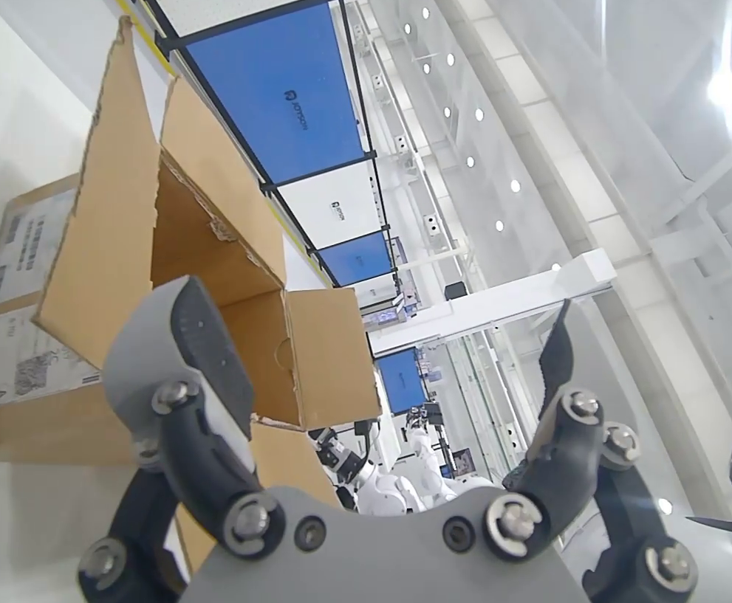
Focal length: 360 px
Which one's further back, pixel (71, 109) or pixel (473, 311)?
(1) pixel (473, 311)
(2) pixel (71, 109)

1

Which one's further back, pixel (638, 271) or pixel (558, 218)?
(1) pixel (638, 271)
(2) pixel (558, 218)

2

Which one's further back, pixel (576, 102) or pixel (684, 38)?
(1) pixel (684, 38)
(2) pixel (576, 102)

2

